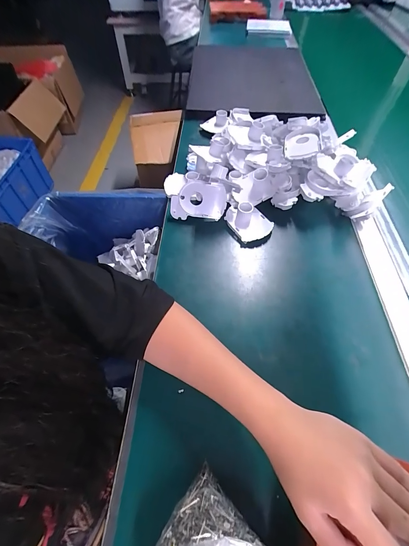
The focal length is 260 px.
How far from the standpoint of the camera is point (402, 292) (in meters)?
0.534

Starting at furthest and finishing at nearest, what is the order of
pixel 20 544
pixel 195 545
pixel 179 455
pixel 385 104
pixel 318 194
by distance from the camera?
1. pixel 385 104
2. pixel 318 194
3. pixel 179 455
4. pixel 195 545
5. pixel 20 544

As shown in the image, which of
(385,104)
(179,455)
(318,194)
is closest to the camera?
(179,455)

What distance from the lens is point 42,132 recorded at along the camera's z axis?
1.548 m

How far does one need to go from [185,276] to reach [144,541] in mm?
305

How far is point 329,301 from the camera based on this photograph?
0.391 meters

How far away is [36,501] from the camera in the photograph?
0.176 metres

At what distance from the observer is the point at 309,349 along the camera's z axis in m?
0.352

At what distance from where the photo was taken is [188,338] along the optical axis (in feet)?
0.973

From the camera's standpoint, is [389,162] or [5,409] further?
[389,162]

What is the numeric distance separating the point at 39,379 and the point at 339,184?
1.622ft

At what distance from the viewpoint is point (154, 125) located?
1214 millimetres

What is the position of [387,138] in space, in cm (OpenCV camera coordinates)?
(79.3, -58.1, 114.6)

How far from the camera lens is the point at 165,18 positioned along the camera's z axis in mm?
1303

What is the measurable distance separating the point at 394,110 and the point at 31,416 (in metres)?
1.445

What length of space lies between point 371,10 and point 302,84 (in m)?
0.805

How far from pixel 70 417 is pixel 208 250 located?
31.5cm

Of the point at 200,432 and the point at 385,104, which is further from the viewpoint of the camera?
the point at 385,104

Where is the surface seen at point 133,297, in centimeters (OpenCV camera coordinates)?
(-8.3, 2.9, 30.6)

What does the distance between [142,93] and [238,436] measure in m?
2.224

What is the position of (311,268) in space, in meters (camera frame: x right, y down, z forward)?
(0.175, -0.008, 0.433)

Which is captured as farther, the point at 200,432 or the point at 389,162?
the point at 389,162

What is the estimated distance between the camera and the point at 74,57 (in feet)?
6.638
